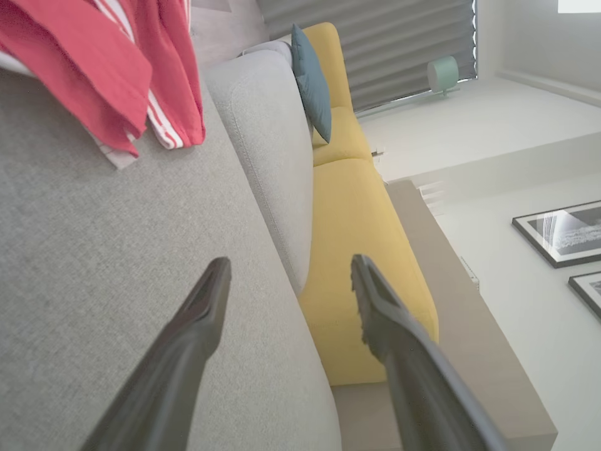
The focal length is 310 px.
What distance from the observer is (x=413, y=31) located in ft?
10.88

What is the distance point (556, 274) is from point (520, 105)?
1.74 metres

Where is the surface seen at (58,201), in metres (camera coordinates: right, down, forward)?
(-0.120, -0.012, 0.146)

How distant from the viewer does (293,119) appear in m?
1.07

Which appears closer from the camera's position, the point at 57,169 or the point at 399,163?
the point at 57,169

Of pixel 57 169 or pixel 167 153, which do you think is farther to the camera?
pixel 167 153

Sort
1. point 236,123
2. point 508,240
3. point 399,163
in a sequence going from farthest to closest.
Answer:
1. point 399,163
2. point 508,240
3. point 236,123

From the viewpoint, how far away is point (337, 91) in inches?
109.12

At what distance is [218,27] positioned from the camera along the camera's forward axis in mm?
1712

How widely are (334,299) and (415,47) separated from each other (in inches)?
138.17

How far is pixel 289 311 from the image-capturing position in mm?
472

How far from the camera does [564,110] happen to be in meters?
2.25

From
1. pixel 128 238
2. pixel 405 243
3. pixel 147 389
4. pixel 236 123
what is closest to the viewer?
pixel 147 389

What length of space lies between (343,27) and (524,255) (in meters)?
2.92

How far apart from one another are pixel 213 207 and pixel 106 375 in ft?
0.58

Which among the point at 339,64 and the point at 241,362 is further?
the point at 339,64

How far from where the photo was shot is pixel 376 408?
0.89m

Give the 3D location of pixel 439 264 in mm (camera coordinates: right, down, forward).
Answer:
(587, 164, 1311)

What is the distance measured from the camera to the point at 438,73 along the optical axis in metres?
3.06

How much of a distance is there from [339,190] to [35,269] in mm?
1339

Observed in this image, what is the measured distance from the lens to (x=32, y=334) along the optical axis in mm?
123

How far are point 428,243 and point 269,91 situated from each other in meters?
1.02

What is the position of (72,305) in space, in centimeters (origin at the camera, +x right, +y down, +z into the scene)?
(-11.1, 3.9, 14.2)
